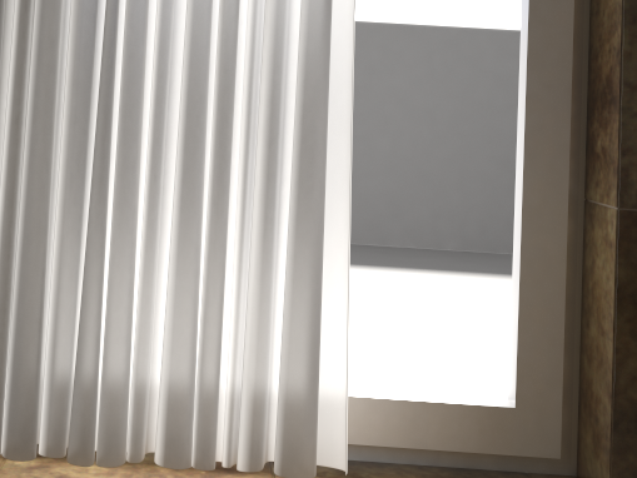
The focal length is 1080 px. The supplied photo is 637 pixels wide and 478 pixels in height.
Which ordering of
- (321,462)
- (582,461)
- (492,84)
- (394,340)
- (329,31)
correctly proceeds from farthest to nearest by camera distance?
(492,84)
(394,340)
(582,461)
(321,462)
(329,31)

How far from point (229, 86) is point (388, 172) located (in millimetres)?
2695

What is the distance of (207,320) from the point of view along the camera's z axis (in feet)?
4.32

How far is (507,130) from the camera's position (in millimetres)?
3971

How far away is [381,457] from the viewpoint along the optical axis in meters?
1.53

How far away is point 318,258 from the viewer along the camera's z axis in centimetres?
131

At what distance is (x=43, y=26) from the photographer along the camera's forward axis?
4.10 feet

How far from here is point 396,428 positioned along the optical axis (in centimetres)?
150

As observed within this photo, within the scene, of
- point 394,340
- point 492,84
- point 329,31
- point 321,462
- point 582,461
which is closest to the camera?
point 329,31

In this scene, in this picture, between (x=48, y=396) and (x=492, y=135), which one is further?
(x=492, y=135)

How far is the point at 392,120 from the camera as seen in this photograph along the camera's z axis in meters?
3.94

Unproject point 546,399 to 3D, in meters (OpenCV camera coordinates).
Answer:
(0.29, 0.20, 1.51)

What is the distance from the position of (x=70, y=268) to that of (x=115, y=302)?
2.6 inches

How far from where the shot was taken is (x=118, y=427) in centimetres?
132

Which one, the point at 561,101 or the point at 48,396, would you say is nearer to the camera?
the point at 48,396

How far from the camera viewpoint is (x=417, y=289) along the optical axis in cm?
310

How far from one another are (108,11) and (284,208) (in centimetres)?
32

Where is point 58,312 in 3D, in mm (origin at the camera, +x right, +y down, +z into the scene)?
(-308, 86, 1300)

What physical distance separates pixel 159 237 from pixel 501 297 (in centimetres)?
188

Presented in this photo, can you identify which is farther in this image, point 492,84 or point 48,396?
point 492,84

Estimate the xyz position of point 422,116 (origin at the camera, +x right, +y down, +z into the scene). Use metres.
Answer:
(0.37, -0.44, 3.94)

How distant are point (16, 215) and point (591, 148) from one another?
0.75 metres

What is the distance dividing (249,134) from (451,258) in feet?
8.34
